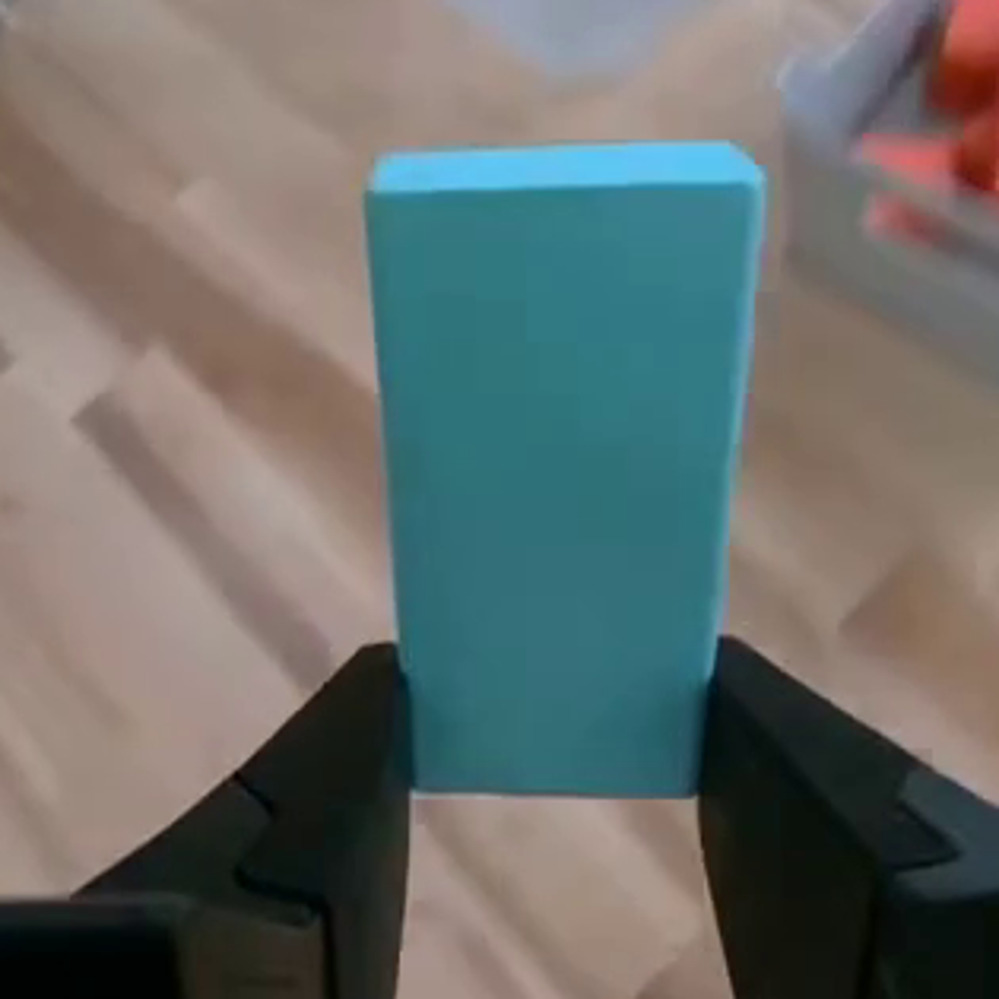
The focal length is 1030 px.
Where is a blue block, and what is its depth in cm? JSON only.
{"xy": [562, 255], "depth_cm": 8.0}
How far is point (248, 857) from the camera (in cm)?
6.3
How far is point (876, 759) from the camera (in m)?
0.076
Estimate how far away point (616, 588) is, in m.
0.092
